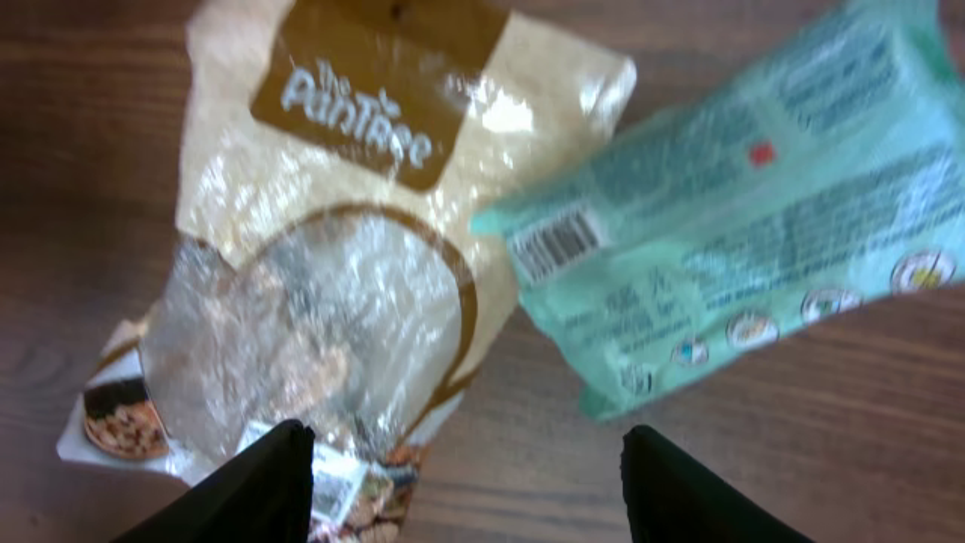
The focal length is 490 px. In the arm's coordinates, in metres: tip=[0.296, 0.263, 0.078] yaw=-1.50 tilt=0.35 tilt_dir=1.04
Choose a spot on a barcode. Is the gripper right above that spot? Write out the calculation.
Barcode: at (548, 248)
Spot straight below the gripper: (539, 331)
Offset right in the image ≈ 0.002 m
Offset up in the image ≈ 0.028 m
Image right, in the arm's axes = (cos(yaw), sin(yaw)) = (cos(-1.50), sin(-1.50)) = (0.071, -0.997)
Image up, in the arm's axes = (-sin(yaw), cos(yaw)) = (0.997, 0.071)
Move = offset right · image right + offset up · image up = 0.002 · (0.071, -0.997) + 0.028 · (0.997, 0.071) = (0.028, 0.000) m
New position = tip + move = (0.296, 0.263) + (0.028, 0.000) = (0.324, 0.263) m
Distance to move = √(0.028² + 0.000²) = 0.028 m
Lined up (within 0.02 m)? 0.028 ≥ 0.02, so no
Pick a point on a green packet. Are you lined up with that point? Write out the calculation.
Green packet: at (762, 213)
Spot straight below the gripper: (539, 331)
Offset right in the image ≈ 0.057 m
Offset up in the image ≈ 0.042 m
Image right, in the arm's axes = (cos(yaw), sin(yaw)) = (cos(-1.50), sin(-1.50)) = (0.071, -0.997)
Image up, in the arm's axes = (-sin(yaw), cos(yaw)) = (0.997, 0.071)
Move = offset right · image right + offset up · image up = 0.057 · (0.071, -0.997) + 0.042 · (0.997, 0.071) = (0.046, -0.054) m
New position = tip + move = (0.296, 0.263) + (0.046, -0.054) = (0.342, 0.209) m
Distance to move = √(0.046² + (-0.054)²) = 0.071 m
Lined up (within 0.02 m)? 0.071 ≥ 0.02, so no
